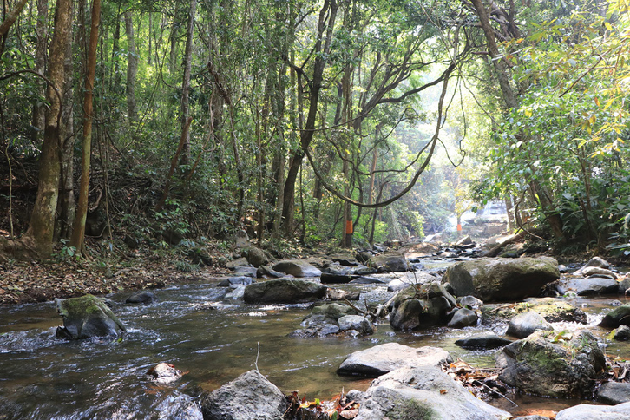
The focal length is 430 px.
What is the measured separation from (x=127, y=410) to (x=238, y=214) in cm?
922

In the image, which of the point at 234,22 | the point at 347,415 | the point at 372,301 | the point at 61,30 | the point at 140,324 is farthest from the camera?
the point at 234,22

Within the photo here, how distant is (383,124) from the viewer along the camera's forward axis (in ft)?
65.8

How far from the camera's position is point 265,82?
12.3 m

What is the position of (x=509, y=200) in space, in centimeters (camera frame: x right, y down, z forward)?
(912, -43, 2005)

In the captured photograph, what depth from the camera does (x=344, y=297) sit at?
5972mm

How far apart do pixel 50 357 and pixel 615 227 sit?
9.59m

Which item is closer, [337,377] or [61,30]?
[337,377]

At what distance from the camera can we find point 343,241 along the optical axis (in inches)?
692

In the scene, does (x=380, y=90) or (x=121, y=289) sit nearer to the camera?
(x=121, y=289)

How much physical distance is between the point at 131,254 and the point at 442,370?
7643 mm

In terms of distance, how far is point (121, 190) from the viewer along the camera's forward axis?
9549mm

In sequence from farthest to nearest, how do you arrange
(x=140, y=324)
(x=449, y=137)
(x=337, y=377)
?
(x=449, y=137) > (x=140, y=324) > (x=337, y=377)

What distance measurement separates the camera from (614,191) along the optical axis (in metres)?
8.70

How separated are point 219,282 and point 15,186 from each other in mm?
4378

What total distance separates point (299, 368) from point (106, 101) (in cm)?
819

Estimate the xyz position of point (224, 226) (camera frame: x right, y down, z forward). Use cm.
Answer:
(-234, 41, 1113)

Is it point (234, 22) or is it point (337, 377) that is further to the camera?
point (234, 22)

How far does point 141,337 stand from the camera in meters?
4.14

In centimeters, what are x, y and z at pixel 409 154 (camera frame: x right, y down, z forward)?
(746, -436, 3408)

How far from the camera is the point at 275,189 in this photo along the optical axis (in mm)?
13907

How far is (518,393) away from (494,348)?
933mm

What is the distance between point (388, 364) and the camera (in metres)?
2.84
